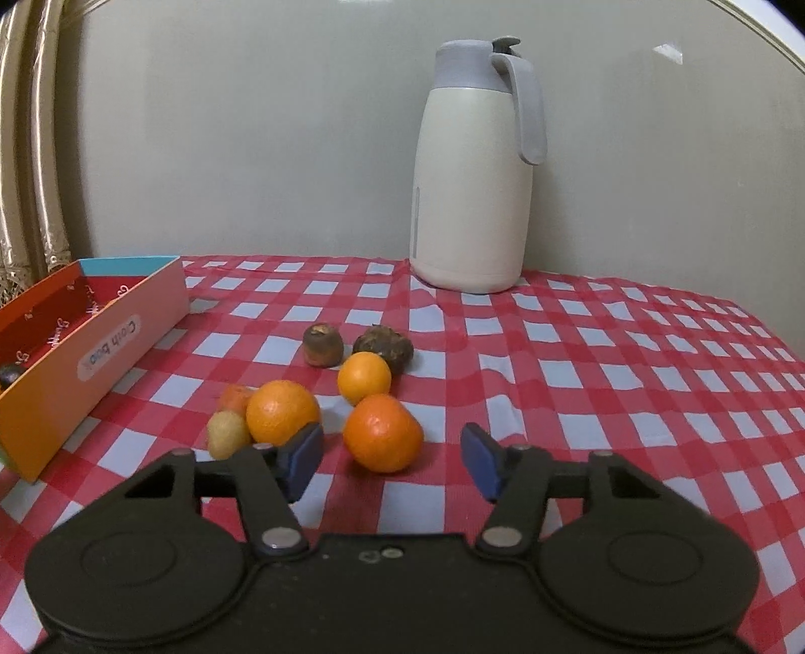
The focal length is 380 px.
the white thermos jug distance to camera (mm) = 299
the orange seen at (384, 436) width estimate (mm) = 34
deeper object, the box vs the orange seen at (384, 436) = box
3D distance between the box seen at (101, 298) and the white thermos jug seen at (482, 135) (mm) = 435
